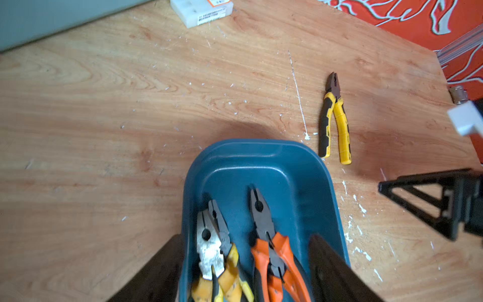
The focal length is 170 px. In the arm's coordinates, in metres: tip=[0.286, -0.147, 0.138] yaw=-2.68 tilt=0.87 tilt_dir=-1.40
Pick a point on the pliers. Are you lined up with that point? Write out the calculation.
Pliers: at (279, 269)
Spot straight below the gripper: (216, 229)
Error right in the image ≈ 0.080 m
Error up in the image ≈ -0.044 m
Image right, in the arm's axes = (cos(yaw), sin(yaw)) = (cos(-2.68), sin(-2.68)) = (-0.895, -0.445)
Image up, in the arm's axes = (-sin(yaw), cos(yaw)) = (0.445, -0.895)
Move = error right × image right + error up × image up = 0.080 × (-0.895, -0.445) + (-0.044) × (0.445, -0.895) = (-0.091, 0.004) m
Goal = tip + move = (0.286, -0.147) + (-0.091, 0.004) = (0.195, -0.143) m
Length of the move = √((-0.091)² + 0.004²) = 0.091 m
Lined up (within 0.02 m)? 0.091 ≥ 0.02, so no
